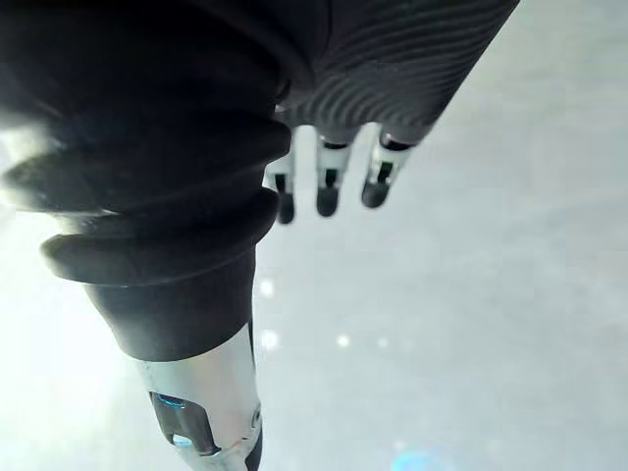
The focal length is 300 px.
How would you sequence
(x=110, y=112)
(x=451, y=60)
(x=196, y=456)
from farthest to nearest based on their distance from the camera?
(x=196, y=456) > (x=451, y=60) > (x=110, y=112)

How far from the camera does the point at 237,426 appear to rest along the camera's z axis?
100mm

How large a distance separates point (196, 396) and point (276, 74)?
8.8 cm

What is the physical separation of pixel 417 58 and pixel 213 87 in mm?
54

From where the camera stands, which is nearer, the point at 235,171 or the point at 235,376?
the point at 235,171

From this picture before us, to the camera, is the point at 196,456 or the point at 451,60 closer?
the point at 451,60

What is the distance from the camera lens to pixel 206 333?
0.262 ft

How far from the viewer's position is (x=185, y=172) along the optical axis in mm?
51

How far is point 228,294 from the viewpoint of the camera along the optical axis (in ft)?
0.26

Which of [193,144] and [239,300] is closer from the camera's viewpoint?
[193,144]

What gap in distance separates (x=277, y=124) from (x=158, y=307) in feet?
0.17

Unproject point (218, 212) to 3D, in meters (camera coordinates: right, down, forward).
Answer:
(-0.018, -0.007, 0.062)

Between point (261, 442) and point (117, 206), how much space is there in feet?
0.37

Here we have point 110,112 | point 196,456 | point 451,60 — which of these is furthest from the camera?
point 196,456

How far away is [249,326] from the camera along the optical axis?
0.314ft

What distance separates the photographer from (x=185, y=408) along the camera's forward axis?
0.289 ft

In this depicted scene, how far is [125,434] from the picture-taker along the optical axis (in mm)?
332

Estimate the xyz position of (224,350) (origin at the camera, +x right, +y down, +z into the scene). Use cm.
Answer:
(-2.4, 3.0, 8.7)

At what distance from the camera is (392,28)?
0.216 ft

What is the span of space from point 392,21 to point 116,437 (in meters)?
0.45

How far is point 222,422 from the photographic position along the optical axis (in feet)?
0.31

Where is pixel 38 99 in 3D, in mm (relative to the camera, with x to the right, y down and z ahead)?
(-36, -20, 39)

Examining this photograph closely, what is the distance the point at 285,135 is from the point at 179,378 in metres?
0.07
